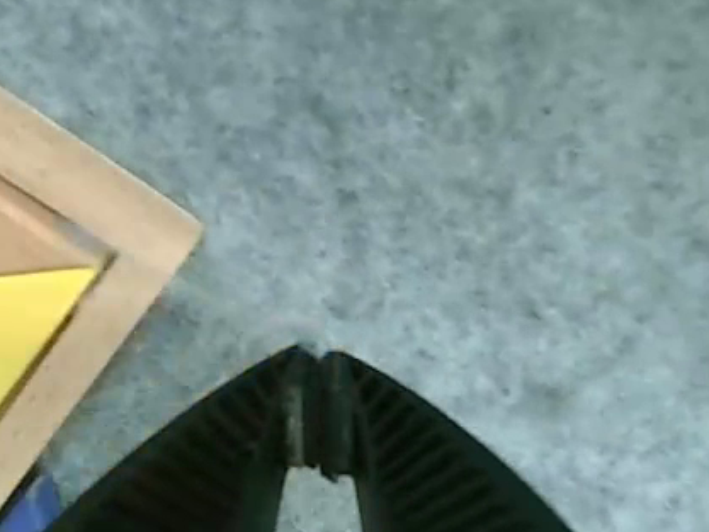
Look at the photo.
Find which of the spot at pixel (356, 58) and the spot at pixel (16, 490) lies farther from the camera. The spot at pixel (16, 490).
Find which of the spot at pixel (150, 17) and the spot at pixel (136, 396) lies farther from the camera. The spot at pixel (136, 396).
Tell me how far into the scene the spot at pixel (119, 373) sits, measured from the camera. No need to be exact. Roughly 15 cm.
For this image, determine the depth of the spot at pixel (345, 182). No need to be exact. Roughly 13 cm.
